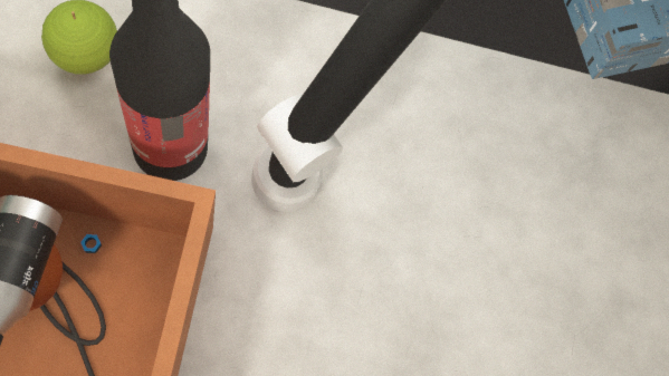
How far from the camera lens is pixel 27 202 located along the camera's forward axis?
1.655ft

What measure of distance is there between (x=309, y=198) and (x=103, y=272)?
0.208 meters

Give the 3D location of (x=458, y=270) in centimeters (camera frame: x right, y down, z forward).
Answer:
(12.2, 8.2, 68.9)

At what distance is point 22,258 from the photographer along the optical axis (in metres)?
0.489

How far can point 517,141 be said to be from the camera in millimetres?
750

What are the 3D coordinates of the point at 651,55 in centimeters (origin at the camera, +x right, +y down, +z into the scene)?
(28.9, -12.2, 64.5)

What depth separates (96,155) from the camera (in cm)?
65.6

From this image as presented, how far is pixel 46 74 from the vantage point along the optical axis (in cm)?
67.3

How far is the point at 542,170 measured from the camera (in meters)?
0.744

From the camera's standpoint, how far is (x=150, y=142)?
0.571 m

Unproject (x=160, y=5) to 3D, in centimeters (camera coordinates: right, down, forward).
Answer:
(-11.1, -11.6, 41.9)

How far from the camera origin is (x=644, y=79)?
1.839 meters

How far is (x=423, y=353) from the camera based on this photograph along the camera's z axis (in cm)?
65.6
